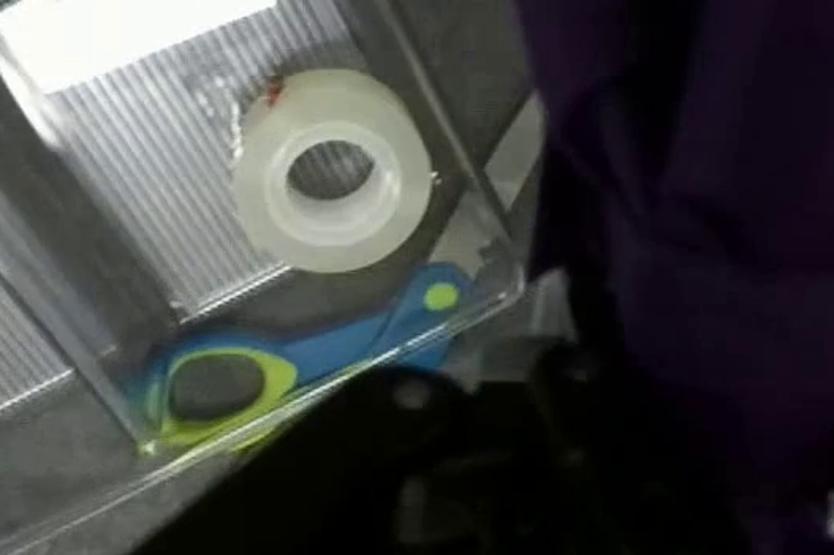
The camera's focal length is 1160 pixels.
Question: Would you mind estimating how wide the tape roll is?
Answer: Width-wise, the tape roll comes in at 0.053 m.

Question: How far is the tape roll from me, looking through this camera?
Answer: The camera sees the tape roll at a depth of 0.315 m.

